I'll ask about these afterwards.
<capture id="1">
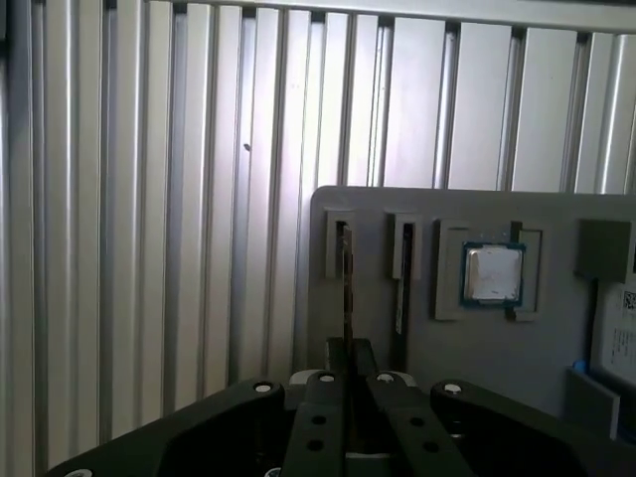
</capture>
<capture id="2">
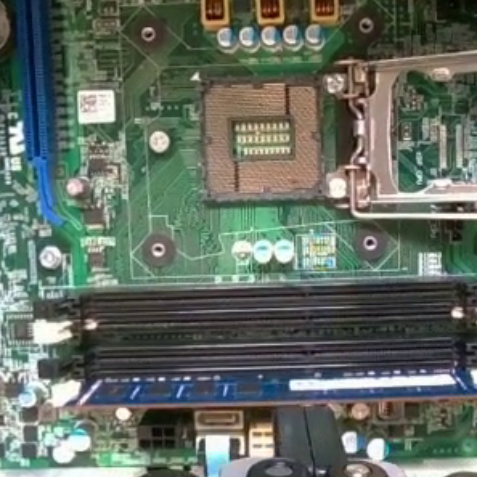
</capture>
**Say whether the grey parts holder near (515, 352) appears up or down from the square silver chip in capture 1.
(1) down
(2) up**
1

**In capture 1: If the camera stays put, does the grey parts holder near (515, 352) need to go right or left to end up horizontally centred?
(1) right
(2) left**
2

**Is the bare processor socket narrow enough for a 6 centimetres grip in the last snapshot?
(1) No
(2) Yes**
2

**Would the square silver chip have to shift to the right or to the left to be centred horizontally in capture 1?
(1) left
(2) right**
1

